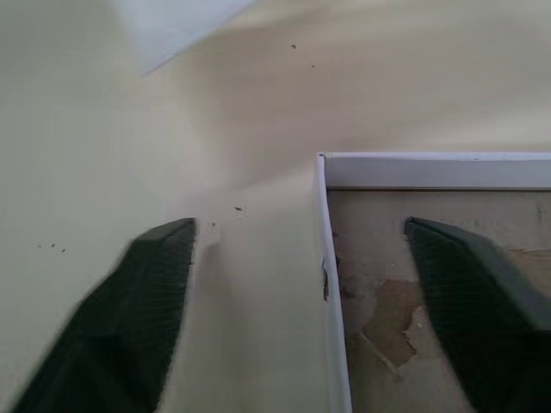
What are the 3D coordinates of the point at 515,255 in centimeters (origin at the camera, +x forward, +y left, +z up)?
(11.7, -8.5, -1.7)

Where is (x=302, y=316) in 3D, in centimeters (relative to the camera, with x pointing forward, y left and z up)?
(10.4, -1.0, -3.4)

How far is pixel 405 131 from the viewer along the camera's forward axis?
14.3 cm

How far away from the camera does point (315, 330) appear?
0.333 feet

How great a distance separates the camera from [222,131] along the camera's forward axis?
0.453 ft

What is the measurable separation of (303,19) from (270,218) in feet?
0.378

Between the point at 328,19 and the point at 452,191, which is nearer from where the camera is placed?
the point at 452,191

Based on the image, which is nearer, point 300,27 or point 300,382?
point 300,382

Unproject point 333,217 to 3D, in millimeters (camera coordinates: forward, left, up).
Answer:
(119, -22, -4)

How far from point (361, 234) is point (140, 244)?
7.2cm

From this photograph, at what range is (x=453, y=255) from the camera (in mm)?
76

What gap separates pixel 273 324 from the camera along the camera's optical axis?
102 millimetres

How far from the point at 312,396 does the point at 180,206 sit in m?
0.074

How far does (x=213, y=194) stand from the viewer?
0.124m

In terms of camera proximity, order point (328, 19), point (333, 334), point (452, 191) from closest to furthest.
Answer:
point (333, 334), point (452, 191), point (328, 19)

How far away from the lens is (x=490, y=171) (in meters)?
0.118

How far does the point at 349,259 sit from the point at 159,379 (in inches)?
2.63

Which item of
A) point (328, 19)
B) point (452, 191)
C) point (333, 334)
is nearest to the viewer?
point (333, 334)

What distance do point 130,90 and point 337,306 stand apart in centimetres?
12.5

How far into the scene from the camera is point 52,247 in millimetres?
112

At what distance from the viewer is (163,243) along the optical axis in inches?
3.01

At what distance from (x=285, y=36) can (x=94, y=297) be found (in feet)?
0.495
